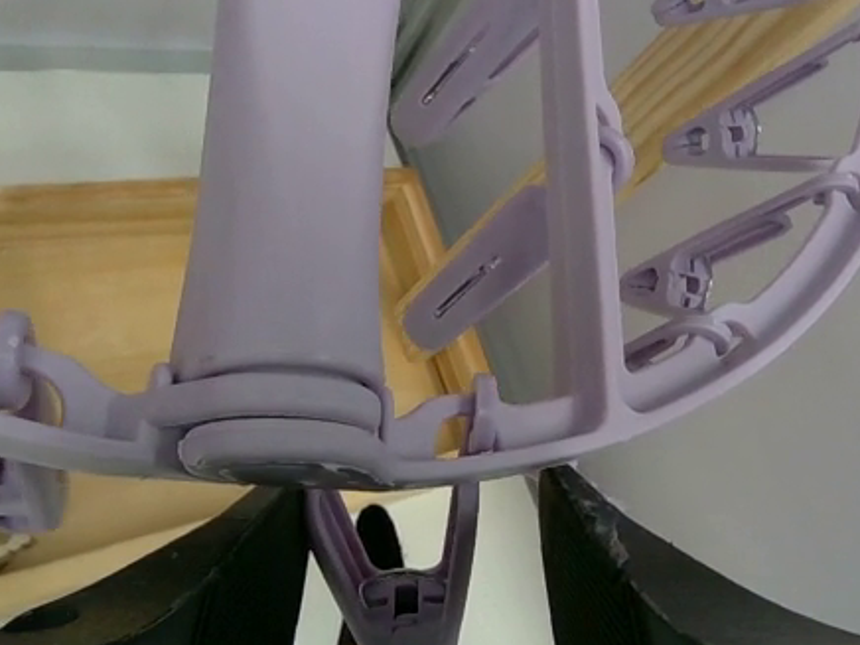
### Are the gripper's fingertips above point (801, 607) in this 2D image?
Yes.

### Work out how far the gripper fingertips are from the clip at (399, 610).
2.7 centimeters.

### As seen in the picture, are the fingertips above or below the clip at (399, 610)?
Above.

